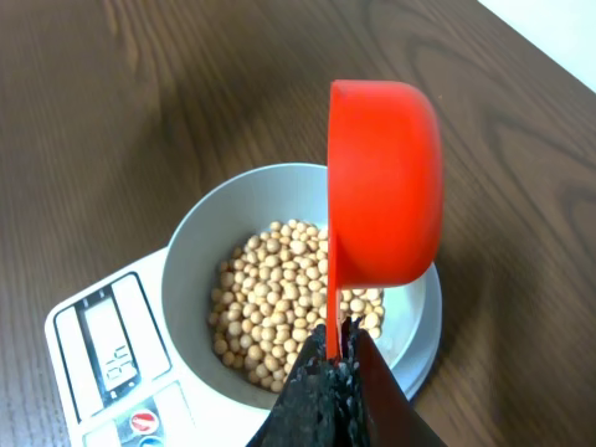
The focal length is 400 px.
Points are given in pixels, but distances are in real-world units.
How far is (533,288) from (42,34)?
1.613 ft

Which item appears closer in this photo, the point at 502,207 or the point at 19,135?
the point at 502,207

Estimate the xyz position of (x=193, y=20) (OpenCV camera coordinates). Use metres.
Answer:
(-0.105, -0.205, 0.412)

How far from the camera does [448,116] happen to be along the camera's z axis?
336mm

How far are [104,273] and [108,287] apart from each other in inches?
1.22

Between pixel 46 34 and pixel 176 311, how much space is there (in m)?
0.371

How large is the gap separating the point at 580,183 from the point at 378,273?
0.283 m

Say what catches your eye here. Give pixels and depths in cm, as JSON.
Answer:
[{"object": "beans", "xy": [275, 304], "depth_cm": 20.9}, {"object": "scoop", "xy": [383, 180], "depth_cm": 9.4}]

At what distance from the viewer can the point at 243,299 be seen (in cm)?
21.5

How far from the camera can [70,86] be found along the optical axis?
0.371m

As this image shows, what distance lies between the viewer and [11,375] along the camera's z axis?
0.822 feet

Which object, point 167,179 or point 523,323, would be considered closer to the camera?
point 523,323

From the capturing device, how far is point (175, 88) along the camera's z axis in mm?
364

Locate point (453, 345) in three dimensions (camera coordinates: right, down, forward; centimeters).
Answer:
(9.7, 7.6, 24.4)

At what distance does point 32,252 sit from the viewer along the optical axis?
291mm

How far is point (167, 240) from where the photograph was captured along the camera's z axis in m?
0.290

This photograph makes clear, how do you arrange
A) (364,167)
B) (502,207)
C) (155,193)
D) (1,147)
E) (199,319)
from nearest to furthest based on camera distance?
(364,167), (199,319), (502,207), (155,193), (1,147)

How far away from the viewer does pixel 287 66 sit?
0.373 m
